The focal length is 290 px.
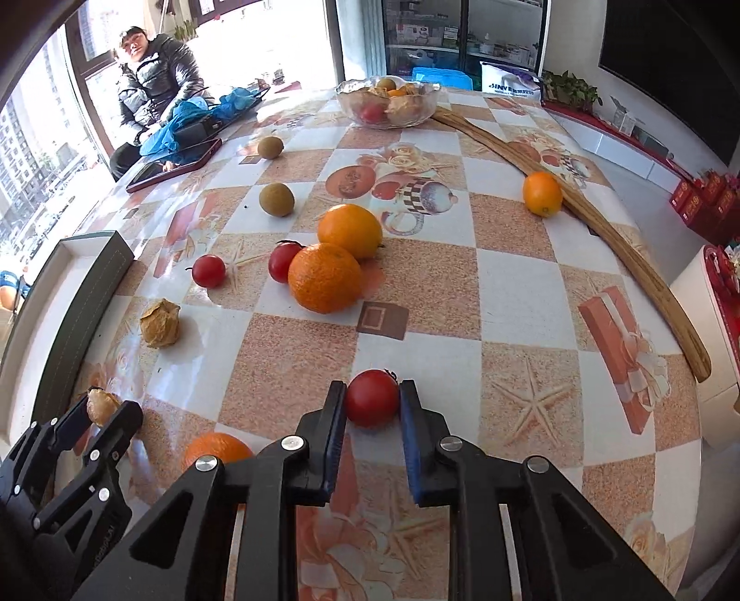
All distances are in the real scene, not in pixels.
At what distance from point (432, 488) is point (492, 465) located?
18 mm

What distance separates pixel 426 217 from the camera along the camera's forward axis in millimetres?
191

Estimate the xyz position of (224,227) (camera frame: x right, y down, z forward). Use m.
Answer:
(-0.121, -0.071, 0.201)

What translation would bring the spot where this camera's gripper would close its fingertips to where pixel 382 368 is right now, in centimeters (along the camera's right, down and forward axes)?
(0.3, -1.1, 0.8)

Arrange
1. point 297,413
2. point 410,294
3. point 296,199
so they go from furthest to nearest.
point 296,199, point 410,294, point 297,413

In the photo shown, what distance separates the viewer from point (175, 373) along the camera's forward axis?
0.452 feet

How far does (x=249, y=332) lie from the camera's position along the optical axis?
15.0 centimetres

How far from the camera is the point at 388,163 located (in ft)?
0.763

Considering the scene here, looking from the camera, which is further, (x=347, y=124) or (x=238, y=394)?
(x=347, y=124)

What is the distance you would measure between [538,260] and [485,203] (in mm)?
64

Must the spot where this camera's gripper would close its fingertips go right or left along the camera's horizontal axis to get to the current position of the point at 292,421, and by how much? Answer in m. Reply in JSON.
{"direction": "left", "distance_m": 0.039}

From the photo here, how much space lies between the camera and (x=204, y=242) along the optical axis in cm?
19.3

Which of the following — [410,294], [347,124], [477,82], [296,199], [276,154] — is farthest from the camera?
[477,82]

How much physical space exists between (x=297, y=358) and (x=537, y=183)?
205 mm

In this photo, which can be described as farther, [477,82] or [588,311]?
[477,82]

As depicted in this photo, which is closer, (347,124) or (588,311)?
(588,311)

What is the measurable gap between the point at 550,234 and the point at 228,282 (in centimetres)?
23.3

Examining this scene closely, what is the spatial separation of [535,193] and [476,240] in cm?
6.8

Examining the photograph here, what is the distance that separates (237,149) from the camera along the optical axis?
28.2cm

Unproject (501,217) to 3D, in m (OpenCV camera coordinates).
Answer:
(0.096, -0.074, 0.190)

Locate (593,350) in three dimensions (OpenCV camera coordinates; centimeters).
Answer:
(13.1, 2.0, 13.2)

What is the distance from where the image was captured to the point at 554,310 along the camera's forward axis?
148 mm

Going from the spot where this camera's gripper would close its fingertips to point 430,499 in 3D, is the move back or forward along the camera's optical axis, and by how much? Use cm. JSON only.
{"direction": "back", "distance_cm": 6.6}

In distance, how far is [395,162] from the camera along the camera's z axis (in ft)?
0.767

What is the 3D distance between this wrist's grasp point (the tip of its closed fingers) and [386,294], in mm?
57

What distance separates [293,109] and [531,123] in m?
0.359

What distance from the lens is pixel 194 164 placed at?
26.8 centimetres
